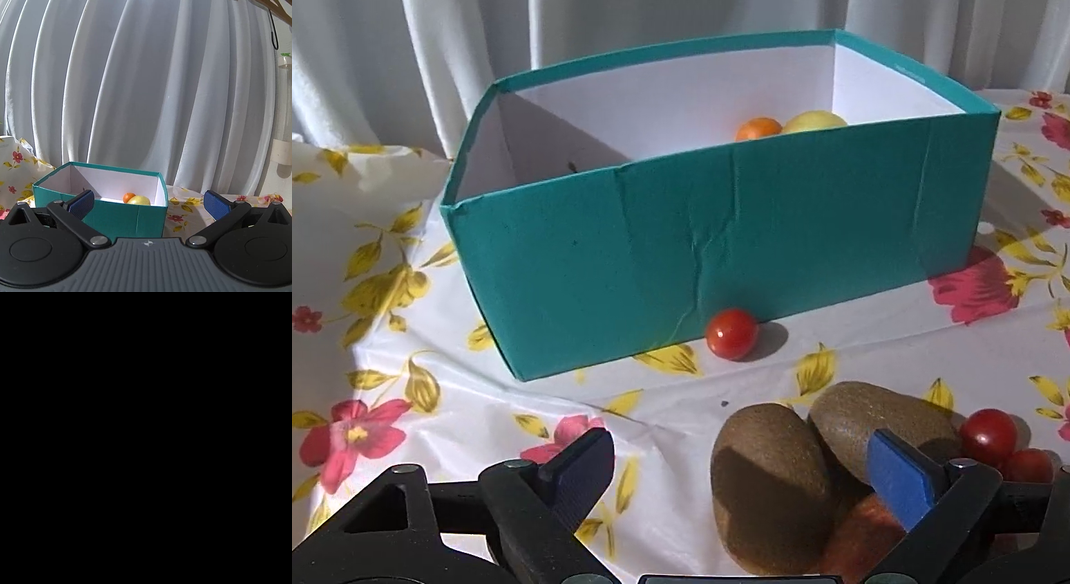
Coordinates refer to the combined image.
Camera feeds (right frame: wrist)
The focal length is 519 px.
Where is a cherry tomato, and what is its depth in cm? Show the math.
Location: (732, 331)
Edges: (706, 328), (758, 341)
Size in the image = sqrt((758 - 706)**2 + (341 - 328)**2) = 54 px
Real size ~ 2.6 cm
Depth = focal length * real size / size in the image = 519 * 2.6 / 54 = 25.0 cm
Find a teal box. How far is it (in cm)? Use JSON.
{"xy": [710, 242], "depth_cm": 23.5}
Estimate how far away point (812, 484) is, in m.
0.175
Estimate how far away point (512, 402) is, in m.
0.248
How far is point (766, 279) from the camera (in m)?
0.261
